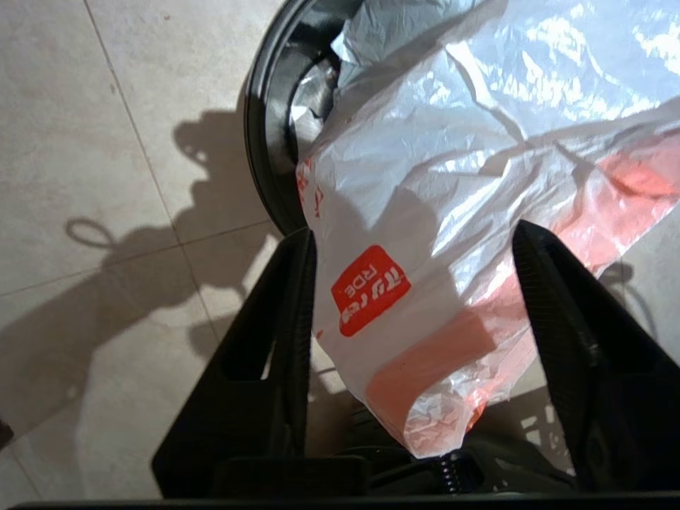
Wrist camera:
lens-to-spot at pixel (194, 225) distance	59.7 cm.
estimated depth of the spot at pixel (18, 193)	56.3 cm.
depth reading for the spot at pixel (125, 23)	52.9 cm.
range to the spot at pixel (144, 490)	68.1 cm.
